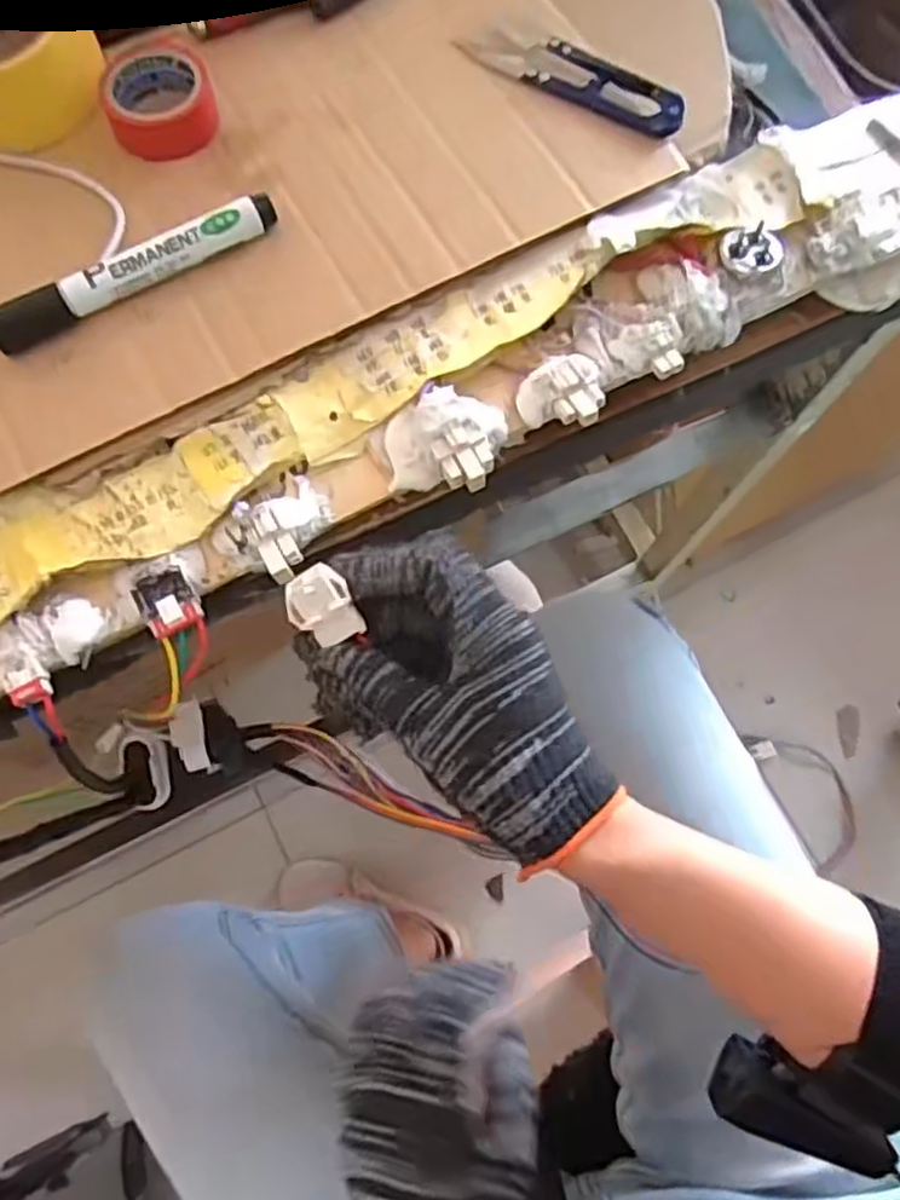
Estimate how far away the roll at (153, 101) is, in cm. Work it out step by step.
Endpoints: (161, 41), (160, 162)
Actual size: about 5.6 cm
Size in pixels = sqrt((161 - 160)^2 + (162 - 41)^2) = 121 px
Focal length: about 820 px
Depth = focal length * actual size / size in pixels = 820 * 5.6 / 121 = 38.0 cm
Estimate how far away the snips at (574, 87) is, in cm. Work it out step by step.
Endpoints: (461, 41), (677, 133)
Actual size: about 11.2 cm
Size in pixels = sqrt((677 - 461)^2 + (133 - 41)^2) = 235 px
Depth = focal length * actual size / size in pixels = 820 * 11.2 / 235 = 39.1 cm
